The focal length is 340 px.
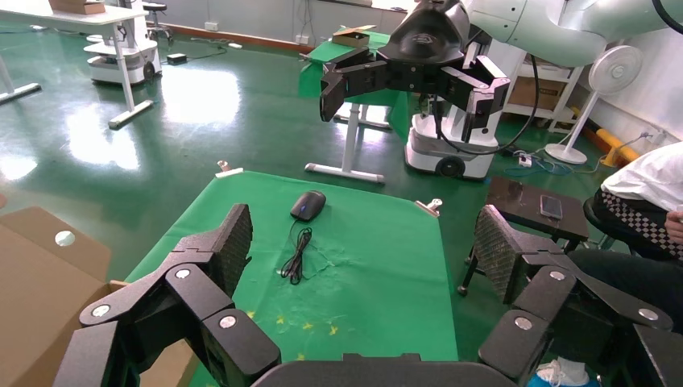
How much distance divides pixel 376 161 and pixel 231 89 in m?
1.54

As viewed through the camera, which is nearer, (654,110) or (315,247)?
(315,247)

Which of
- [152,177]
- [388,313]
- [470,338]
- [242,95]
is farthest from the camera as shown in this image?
[242,95]

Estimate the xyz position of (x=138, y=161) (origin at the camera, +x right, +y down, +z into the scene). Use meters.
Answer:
(-1.221, -0.196, 2.151)

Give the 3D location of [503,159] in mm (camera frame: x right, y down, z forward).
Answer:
(1318, -268, 2725)

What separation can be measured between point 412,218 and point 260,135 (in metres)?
1.91

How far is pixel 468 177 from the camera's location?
2345 mm

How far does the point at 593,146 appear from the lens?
288.6 centimetres

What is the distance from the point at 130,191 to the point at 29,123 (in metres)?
1.16

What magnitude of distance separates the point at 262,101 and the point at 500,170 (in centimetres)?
199.4

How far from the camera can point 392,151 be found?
250.6cm

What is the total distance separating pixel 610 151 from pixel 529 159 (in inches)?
25.44

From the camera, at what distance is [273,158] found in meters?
2.27

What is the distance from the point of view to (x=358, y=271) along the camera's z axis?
663mm

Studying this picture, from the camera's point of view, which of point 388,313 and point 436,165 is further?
point 436,165

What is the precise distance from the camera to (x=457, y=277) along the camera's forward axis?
168.0 centimetres

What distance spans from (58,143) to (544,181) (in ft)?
10.87

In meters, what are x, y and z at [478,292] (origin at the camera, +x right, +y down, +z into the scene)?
(0.634, 0.440, 1.542)

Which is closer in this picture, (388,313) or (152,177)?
(388,313)

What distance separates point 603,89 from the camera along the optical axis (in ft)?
8.54

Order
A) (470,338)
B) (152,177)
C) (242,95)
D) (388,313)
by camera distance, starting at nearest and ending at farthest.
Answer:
1. (388,313)
2. (470,338)
3. (152,177)
4. (242,95)

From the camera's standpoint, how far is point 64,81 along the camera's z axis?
9.724ft

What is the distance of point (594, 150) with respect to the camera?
9.336 feet
